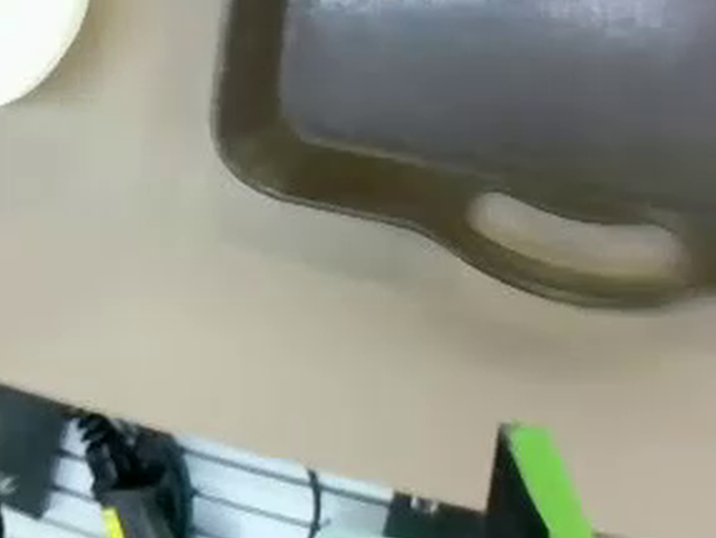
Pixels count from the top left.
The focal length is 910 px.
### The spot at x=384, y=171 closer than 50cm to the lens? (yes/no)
yes

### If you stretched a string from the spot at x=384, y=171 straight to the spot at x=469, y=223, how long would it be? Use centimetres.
It comes to 3.9cm.

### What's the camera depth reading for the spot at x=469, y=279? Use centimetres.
It's 36.5cm away.

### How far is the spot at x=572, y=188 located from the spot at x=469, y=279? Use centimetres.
Roughly 5.5cm.

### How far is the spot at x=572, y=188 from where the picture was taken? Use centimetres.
Looks like 34.6cm.

